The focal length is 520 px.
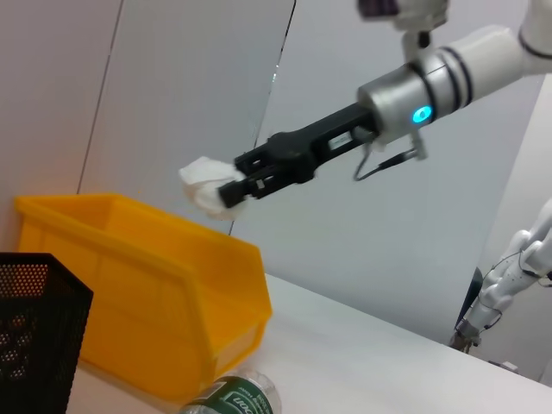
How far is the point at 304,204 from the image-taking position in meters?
0.882

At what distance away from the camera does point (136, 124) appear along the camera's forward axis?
59.0 centimetres

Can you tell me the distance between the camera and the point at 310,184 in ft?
2.874

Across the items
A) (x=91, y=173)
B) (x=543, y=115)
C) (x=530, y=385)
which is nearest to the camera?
(x=91, y=173)

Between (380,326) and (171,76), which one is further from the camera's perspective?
(380,326)

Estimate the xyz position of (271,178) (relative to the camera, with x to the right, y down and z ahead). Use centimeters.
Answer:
(0.1, -3.0, 50.4)

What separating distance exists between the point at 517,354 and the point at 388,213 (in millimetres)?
1843

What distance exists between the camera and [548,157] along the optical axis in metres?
2.294

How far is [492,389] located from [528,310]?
6.047 feet

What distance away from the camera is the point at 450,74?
48.0 cm

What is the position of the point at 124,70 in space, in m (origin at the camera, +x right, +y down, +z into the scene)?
(-0.149, -0.143, 0.543)

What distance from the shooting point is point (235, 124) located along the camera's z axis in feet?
2.653

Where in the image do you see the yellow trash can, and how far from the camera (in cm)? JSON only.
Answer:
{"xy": [156, 297], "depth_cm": 43.3}

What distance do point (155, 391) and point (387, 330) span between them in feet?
1.413

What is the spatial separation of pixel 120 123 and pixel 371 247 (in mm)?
464

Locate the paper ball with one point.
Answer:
[205,183]

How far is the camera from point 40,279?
386 millimetres

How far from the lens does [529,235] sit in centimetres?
204.2

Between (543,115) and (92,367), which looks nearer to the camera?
(92,367)
